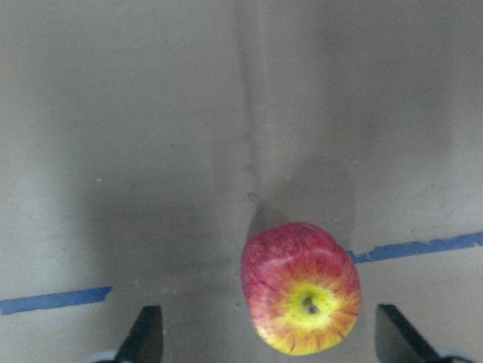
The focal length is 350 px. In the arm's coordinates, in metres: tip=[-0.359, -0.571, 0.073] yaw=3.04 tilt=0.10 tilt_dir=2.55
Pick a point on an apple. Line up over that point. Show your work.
Apple: at (300, 277)
Where the gripper would land: (263, 285)
Error right in the image ≈ 0.020 m
Error up in the image ≈ 0.005 m
Image right, in the arm's axes = (cos(yaw), sin(yaw)) = (cos(3.04), sin(3.04)) = (-0.995, 0.101)
Image up, in the arm's axes = (-sin(yaw), cos(yaw)) = (-0.101, -0.995)
Move = error right × image right + error up × image up = 0.020 × (-0.995, 0.101) + 0.005 × (-0.101, -0.995) = (-0.020, -0.003) m
Target = tip + move = (-0.359, -0.571) + (-0.020, -0.003) = (-0.379, -0.574) m
Length of the move = √((-0.020)² + (-0.003)²) = 0.02022 m
Lined up already (within 0.02 m)? 0.02022 ≥ 0.02, so no
